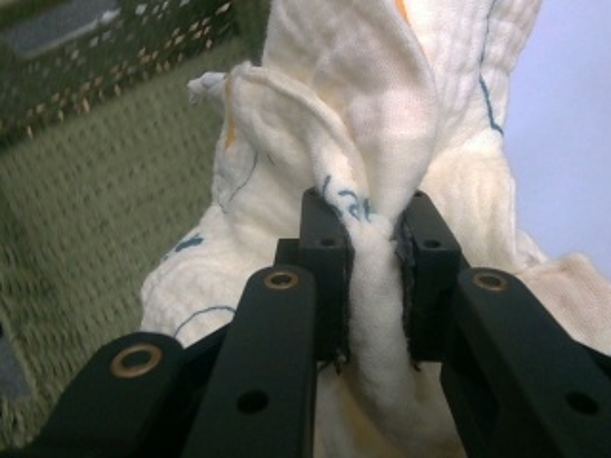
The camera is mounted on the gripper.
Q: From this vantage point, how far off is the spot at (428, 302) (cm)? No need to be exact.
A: 9 centimetres
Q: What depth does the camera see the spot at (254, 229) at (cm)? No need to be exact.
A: 14 centimetres
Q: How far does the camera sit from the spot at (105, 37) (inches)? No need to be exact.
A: 13 inches
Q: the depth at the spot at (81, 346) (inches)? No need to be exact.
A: 13 inches
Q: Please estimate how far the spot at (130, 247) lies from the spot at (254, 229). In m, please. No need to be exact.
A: 0.25 metres
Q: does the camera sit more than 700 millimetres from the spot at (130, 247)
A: No
